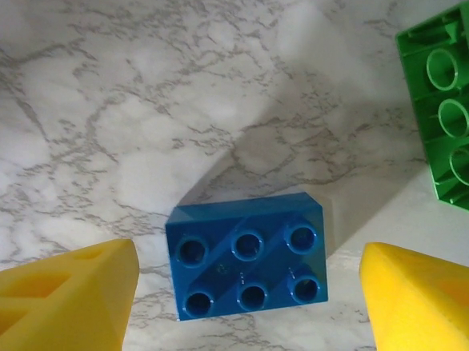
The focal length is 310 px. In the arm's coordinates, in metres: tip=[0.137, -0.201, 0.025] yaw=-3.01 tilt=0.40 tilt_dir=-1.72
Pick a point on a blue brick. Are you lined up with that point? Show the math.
Blue brick: pixel (246, 267)
Spot straight below the gripper: (248, 255)
Gap right in the image: about -0.001 m
Gap up in the image: about -0.002 m
Image right, in the arm's axes = (cos(yaw), sin(yaw)) = (cos(-3.01), sin(-3.01)) = (-0.991, -0.131)
Image up, in the arm's axes = (-sin(yaw), cos(yaw)) = (0.131, -0.991)
Move = gap right * image right + gap up * image up = -0.001 * (-0.991, -0.131) + (-0.002) * (0.131, -0.991) = (0.001, 0.002) m
Target = tip + move = (0.137, -0.201) + (0.001, 0.002) = (0.138, -0.199) m
Distance to move = sqrt(0.001^2 + 0.002^2) = 0.002 m
Lined up (within 0.02 m)? 0.002 < 0.02, so yes
